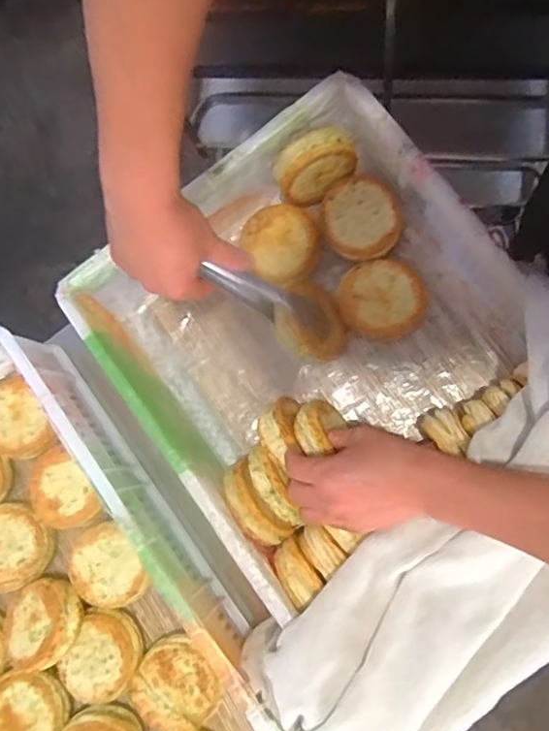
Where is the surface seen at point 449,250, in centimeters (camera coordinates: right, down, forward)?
(21.3, -14.0, 67.0)

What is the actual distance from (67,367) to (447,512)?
1.671 ft

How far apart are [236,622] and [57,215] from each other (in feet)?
4.976

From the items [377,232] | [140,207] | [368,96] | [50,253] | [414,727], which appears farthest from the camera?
[50,253]

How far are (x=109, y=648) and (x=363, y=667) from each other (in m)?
0.309

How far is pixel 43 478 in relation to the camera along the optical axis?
0.696m

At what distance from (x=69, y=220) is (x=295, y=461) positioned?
1571 mm

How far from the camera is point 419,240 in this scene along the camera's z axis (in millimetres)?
685

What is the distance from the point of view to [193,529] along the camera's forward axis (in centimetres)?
72.8

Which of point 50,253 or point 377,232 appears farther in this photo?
point 50,253

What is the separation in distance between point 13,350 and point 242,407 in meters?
0.265

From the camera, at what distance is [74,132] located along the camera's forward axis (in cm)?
188.4

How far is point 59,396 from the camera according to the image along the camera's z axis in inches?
27.18

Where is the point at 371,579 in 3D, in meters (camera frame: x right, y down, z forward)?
(0.094, 0.204, 0.534)

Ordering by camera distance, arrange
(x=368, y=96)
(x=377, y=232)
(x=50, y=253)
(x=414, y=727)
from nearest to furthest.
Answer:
(x=414, y=727), (x=368, y=96), (x=377, y=232), (x=50, y=253)

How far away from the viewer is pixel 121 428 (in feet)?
2.510

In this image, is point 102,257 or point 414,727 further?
point 102,257

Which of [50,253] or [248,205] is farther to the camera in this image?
[50,253]

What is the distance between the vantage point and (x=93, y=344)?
2.035 ft

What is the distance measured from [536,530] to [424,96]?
0.634 metres

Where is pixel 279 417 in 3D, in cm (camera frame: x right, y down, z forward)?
(0.7, 5.6, 61.3)

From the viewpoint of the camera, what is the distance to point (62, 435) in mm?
626

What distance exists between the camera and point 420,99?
79.5 centimetres
